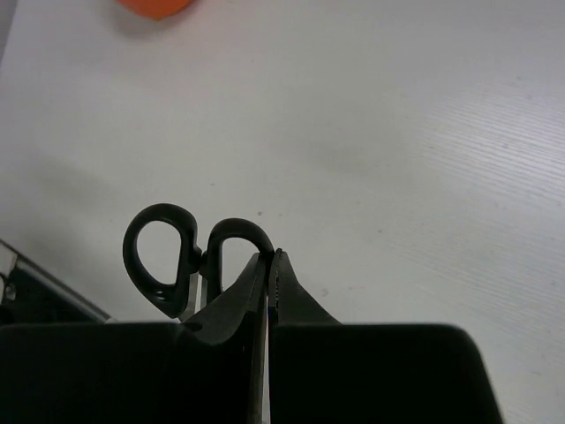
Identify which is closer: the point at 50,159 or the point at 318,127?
the point at 318,127

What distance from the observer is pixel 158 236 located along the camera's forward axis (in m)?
0.433

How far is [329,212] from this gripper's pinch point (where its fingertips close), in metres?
0.214

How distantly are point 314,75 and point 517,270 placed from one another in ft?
0.873

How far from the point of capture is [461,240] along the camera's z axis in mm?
311

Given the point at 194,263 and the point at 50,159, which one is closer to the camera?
the point at 194,263

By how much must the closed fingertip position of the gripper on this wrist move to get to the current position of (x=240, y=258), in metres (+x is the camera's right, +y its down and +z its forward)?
(-0.043, 0.030, 0.242)

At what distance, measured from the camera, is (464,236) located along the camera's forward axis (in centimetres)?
31.0

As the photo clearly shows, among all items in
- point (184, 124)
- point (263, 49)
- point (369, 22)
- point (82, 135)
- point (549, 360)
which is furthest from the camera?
point (82, 135)

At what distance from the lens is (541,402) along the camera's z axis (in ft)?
0.940

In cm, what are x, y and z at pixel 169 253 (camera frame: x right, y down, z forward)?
(-14.1, 4.7, 42.7)

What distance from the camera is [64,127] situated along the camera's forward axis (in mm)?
502

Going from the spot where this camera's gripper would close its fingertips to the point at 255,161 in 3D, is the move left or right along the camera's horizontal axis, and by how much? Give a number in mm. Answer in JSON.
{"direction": "left", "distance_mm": 26}

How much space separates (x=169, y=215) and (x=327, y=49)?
0.974 feet

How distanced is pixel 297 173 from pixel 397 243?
124 mm

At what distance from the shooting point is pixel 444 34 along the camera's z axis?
1.052 ft

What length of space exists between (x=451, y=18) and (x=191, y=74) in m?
0.288

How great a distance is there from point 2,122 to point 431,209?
0.651m

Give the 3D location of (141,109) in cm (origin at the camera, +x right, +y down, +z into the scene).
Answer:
(-18.4, -13.5, 44.9)

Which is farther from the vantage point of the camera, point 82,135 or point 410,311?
point 82,135

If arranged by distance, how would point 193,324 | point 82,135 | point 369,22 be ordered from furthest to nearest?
point 82,135
point 369,22
point 193,324

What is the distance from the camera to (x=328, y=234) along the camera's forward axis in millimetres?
355

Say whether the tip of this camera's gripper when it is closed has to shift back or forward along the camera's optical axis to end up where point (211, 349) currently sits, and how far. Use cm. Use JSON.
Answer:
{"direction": "back", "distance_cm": 10.7}

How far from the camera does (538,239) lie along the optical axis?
29.0cm

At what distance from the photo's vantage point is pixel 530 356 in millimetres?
290

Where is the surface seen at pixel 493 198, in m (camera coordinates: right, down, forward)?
(0.184, -0.014, 0.303)

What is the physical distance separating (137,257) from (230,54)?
325 millimetres
